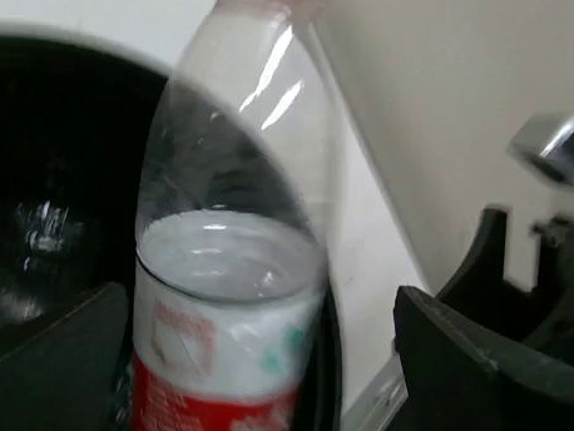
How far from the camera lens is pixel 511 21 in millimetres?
603

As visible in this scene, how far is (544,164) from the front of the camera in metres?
0.278

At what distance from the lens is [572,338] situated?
22.8 cm

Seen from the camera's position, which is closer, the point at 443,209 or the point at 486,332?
the point at 486,332

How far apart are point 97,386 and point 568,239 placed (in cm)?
25.4

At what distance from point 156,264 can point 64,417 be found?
0.051 meters

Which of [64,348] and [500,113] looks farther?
[500,113]

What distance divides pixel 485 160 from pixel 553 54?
16.1 cm

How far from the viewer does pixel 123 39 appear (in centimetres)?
48.3

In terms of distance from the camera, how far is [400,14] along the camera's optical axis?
0.682 m

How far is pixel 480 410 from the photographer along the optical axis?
0.086 m

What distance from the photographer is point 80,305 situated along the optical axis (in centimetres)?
12.0

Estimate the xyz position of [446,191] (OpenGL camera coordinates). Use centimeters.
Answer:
(24.3, 3.7, -75.7)

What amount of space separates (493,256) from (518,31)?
1.285 feet

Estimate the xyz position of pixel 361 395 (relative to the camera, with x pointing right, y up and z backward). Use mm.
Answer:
(95, -229, -618)

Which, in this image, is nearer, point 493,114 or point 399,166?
point 493,114

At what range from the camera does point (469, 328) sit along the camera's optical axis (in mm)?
105

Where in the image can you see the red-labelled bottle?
[221, 372]
